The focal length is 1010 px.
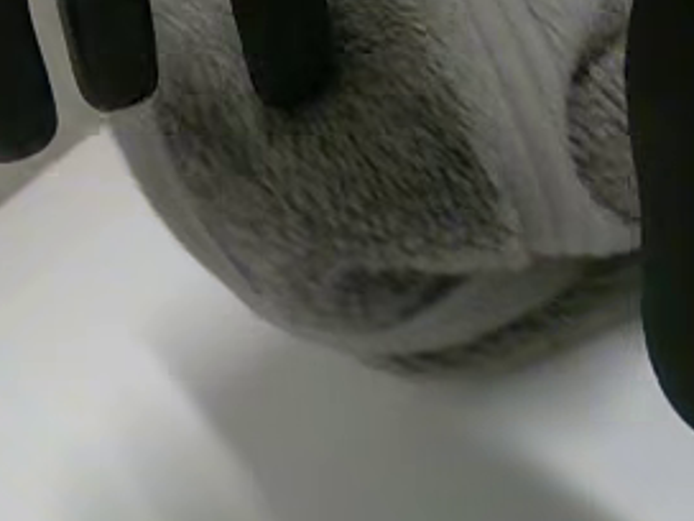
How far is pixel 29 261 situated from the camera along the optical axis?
0.486 metres

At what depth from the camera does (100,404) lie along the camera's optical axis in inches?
12.86

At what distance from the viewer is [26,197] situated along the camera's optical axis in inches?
23.05

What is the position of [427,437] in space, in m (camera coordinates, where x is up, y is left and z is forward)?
(-0.041, -0.018, 0.229)

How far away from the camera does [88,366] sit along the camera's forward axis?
1.167ft

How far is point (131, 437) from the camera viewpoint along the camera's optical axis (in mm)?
300

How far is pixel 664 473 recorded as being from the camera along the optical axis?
0.186m

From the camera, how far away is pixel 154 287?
376 mm

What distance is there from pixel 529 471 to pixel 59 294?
10.91 inches

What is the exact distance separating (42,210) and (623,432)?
1.358 feet

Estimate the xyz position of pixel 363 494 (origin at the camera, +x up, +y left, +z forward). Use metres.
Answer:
(-0.053, -0.004, 0.225)

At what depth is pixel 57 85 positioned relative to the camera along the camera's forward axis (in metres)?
0.603

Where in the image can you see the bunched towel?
(468, 111)
